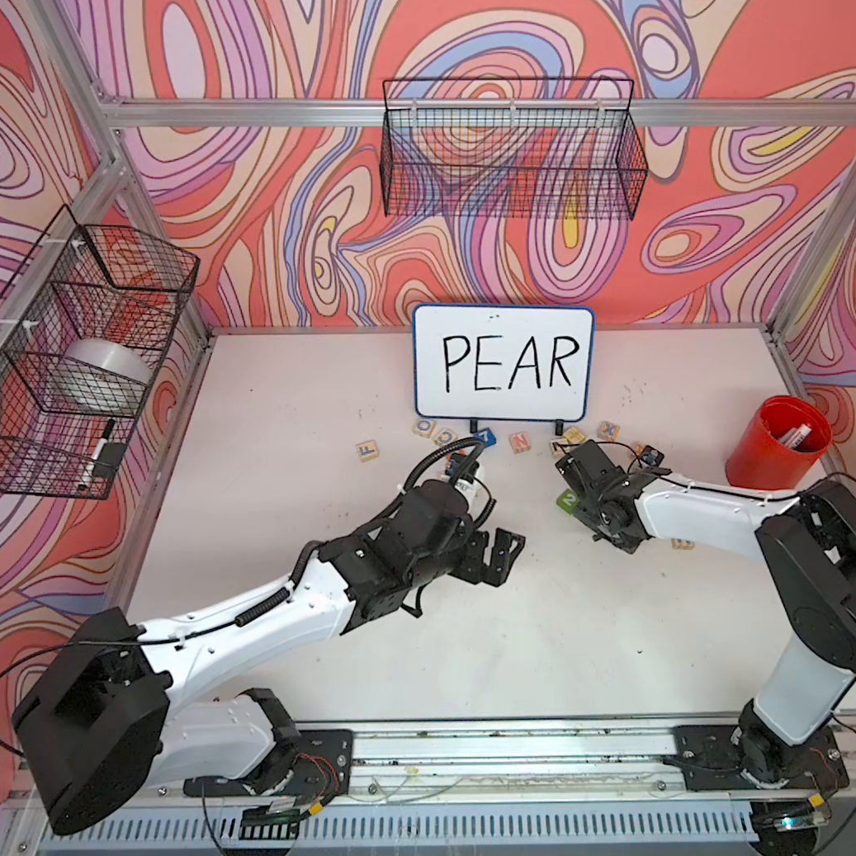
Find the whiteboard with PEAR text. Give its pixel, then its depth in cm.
(490, 362), 102.4 cm
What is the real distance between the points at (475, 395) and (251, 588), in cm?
57.8
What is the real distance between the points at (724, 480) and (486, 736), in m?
0.551
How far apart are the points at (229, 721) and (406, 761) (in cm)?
27.5
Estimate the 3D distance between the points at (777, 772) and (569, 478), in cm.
39.5
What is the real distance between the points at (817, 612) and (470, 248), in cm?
82.9
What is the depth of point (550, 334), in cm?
99.4
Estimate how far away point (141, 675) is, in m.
0.448
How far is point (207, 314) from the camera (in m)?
1.229
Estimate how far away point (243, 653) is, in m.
0.479
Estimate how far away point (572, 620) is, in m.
0.868
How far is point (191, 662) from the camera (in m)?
0.445
